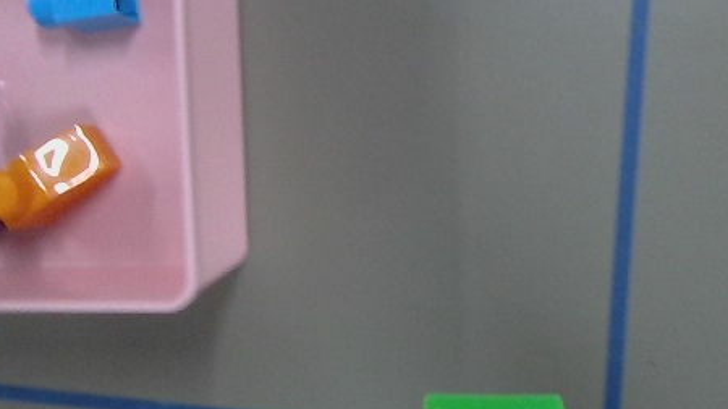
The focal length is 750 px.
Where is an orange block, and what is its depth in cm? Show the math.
Position in the image: (57, 173)
Endpoints: (30, 148), (62, 212)
Apparent size = sqrt((62 - 30)^2 + (212 - 148)^2) = 72 px
Physical size ≈ 4.2 cm
Depth = focal length * physical size / apparent size = 750 * 4.2 / 72 = 43.8 cm
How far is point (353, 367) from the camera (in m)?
0.451
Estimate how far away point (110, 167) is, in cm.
45.2
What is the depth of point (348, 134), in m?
0.451
